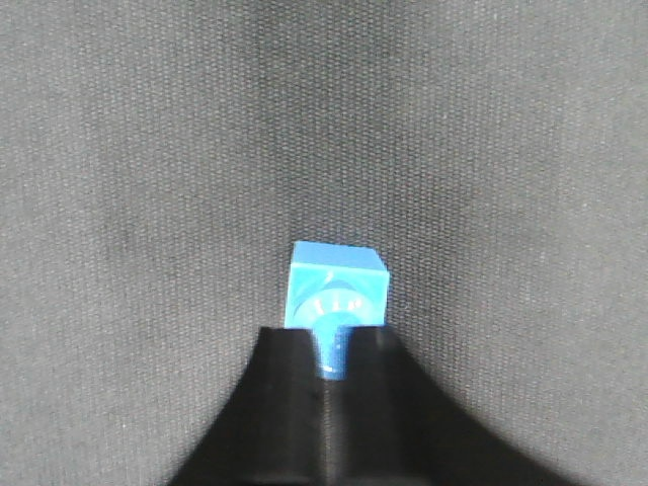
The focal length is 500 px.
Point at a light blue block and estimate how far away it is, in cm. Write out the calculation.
Location: (338, 284)
Opposite edges: (285, 306), (384, 317)
Size in the image = sqrt((384 - 285)^2 + (317 - 306)^2) = 100 px
Physical size ≈ 3.0 cm
Depth = focal length * physical size / size in the image = 500 * 3.0 / 100 = 15.0 cm
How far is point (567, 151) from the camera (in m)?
0.18
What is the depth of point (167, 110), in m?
0.17
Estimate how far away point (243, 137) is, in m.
0.18
